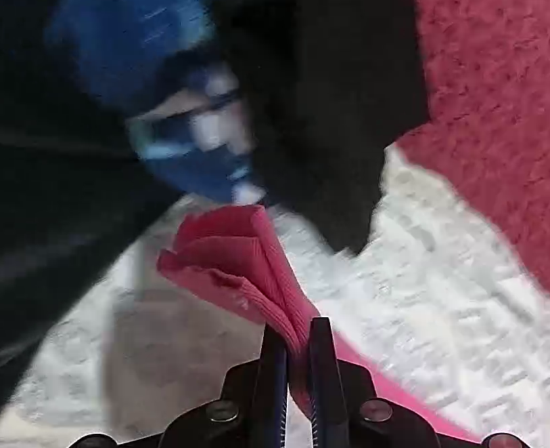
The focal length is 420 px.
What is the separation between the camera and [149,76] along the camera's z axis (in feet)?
0.457

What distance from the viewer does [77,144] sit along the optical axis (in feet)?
0.591

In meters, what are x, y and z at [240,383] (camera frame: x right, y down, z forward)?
(-0.009, 0.038, 0.095)

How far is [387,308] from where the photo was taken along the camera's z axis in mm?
329

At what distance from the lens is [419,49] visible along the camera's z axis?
1.101ft

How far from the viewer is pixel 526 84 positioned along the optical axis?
327 mm

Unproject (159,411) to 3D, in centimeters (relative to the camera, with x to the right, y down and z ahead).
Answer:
(-6.3, 10.0, 20.2)

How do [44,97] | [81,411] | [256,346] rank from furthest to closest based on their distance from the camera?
[256,346]
[81,411]
[44,97]

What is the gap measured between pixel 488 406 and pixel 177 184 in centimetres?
31.6

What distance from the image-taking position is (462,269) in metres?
0.372

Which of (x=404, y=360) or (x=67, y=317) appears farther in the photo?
(x=404, y=360)

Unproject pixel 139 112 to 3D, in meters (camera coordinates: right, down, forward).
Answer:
(-0.056, -0.045, 0.160)

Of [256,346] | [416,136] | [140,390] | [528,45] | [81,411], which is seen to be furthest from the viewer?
[416,136]

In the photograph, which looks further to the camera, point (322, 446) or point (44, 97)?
point (44, 97)

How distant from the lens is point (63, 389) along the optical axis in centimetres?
18.3

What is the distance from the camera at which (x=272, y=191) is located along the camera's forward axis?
285 mm

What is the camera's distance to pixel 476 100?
359 millimetres

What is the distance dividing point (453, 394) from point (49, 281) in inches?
12.23

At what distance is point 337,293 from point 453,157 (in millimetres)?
203

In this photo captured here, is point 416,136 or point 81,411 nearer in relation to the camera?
point 81,411

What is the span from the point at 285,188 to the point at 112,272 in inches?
4.74

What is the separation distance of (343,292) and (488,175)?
0.692ft

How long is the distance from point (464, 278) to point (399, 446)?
1.133 ft
